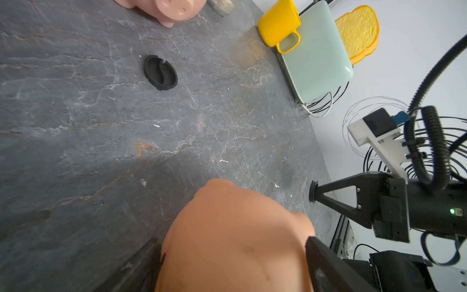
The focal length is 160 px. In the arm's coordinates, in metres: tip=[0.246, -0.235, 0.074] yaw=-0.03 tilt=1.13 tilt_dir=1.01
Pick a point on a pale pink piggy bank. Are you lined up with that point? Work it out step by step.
Pale pink piggy bank: at (171, 11)
Where the gripper would land if lowered vertically: (232, 240)
Offset right in the image ~ -0.050 m
Offset up in the image ~ 0.185 m
Image right, in the arm's axes = (cos(yaw), sin(yaw)) = (cos(-0.03), sin(-0.03)) = (1.000, -0.030)
Image up, in the arm's axes = (-sin(yaw), cos(yaw)) = (0.030, 1.000)
Move = offset right * image right + offset up * image up = -0.050 * (1.000, -0.030) + 0.185 * (0.030, 1.000) = (-0.044, 0.186) m
New position = tip + move = (0.246, -0.235) + (-0.044, 0.186) = (0.202, -0.049) m
Length of the move = sqrt((-0.044)**2 + 0.186**2) = 0.191 m
Lined up (within 0.02 m)? 0.191 >= 0.02, so no
